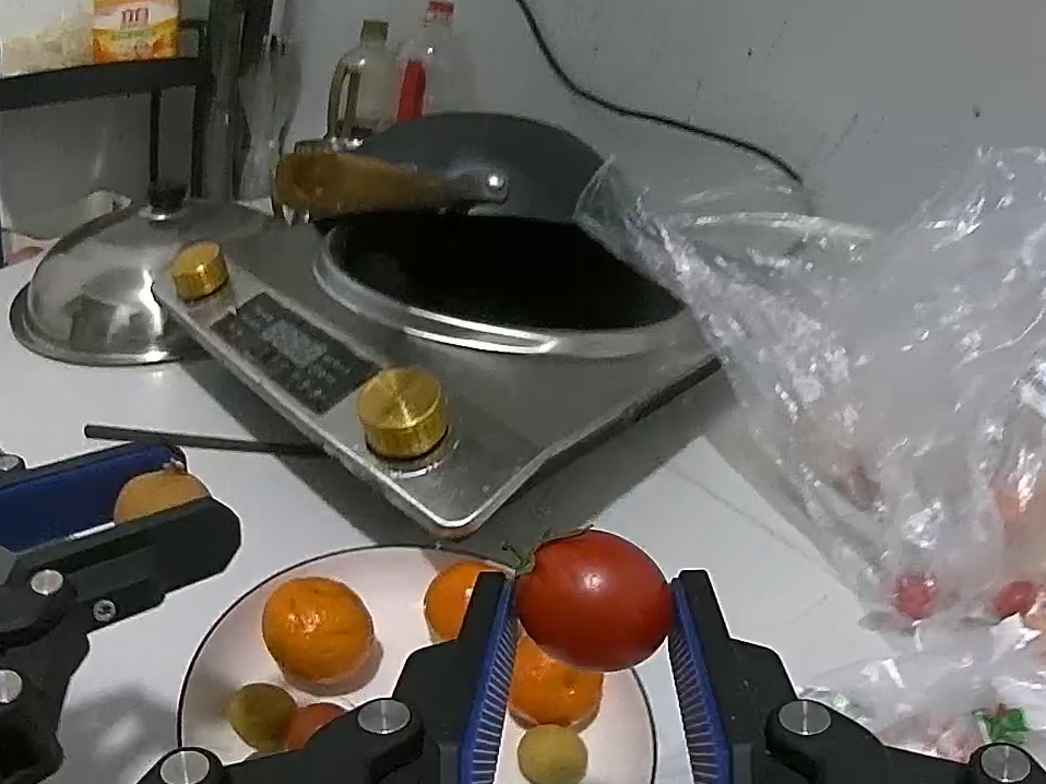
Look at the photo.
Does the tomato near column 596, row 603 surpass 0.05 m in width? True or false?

False

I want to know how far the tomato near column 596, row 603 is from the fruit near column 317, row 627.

Around 0.16 m

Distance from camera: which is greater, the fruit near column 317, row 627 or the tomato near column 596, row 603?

The fruit

